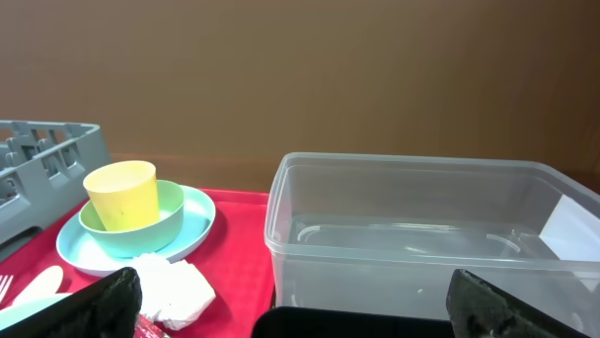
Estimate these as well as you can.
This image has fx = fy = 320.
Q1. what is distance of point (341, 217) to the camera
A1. 42.9cm

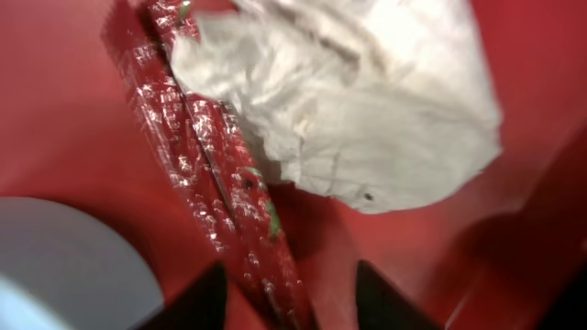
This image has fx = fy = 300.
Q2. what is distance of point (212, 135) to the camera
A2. 7.5cm

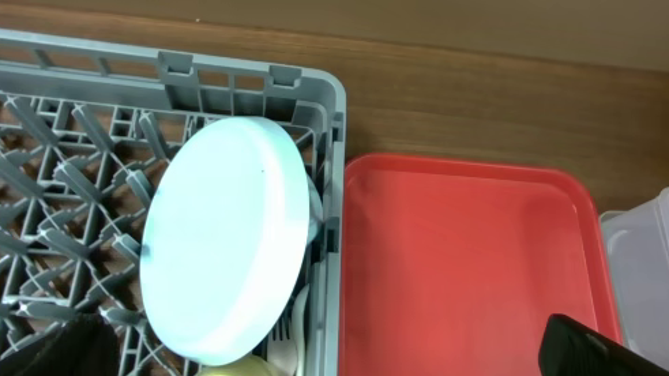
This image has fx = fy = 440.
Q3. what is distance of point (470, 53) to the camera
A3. 56.3cm

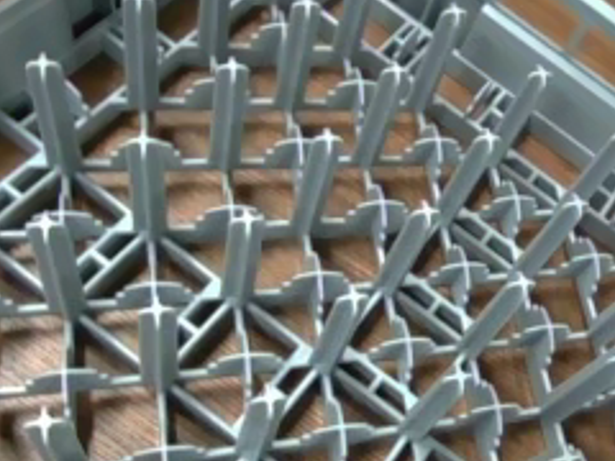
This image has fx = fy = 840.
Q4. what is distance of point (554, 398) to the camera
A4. 39.5cm

